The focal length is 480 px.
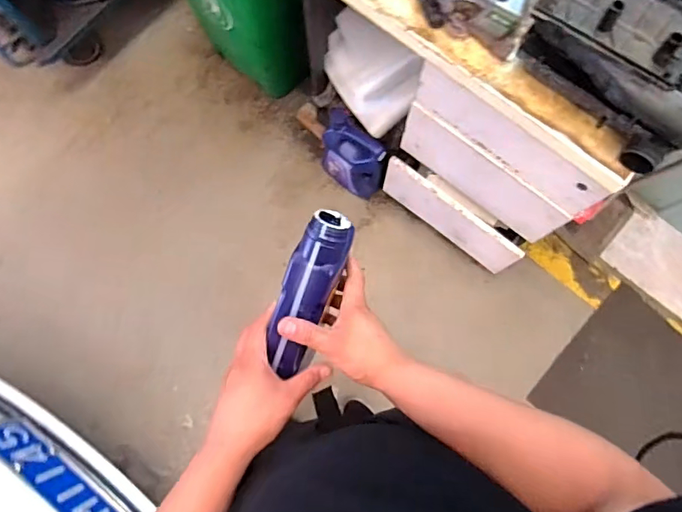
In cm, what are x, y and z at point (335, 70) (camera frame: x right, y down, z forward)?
(-1.4, -58.2, 150.8)

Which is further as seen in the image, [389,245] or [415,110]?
[389,245]

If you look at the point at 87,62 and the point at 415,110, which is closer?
the point at 415,110

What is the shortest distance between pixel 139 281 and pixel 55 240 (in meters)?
0.38

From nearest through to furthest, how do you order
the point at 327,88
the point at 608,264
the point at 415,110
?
1. the point at 415,110
2. the point at 327,88
3. the point at 608,264

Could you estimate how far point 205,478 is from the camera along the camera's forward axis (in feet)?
1.60

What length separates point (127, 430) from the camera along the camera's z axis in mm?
1632

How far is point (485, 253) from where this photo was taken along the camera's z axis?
1.53 m

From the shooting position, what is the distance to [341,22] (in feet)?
4.50

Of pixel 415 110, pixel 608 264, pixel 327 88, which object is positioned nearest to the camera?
pixel 415 110

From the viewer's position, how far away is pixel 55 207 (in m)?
1.88

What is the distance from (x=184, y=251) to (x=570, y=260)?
4.671 feet

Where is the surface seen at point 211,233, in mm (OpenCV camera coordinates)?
(-467, -82, 1756)

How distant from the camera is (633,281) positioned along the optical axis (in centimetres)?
175.3

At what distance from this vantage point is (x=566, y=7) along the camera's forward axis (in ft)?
2.82

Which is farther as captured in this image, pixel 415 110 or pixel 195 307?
pixel 195 307

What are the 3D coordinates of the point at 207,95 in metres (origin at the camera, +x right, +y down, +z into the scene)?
(-0.521, -0.629, 1.911)

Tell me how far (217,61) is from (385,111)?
80.5 cm

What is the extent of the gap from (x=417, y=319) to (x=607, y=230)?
2.602 feet

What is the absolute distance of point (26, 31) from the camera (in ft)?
5.17

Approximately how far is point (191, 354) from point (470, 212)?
1035 mm

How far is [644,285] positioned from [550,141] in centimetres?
114.8

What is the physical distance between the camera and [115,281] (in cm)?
178.8
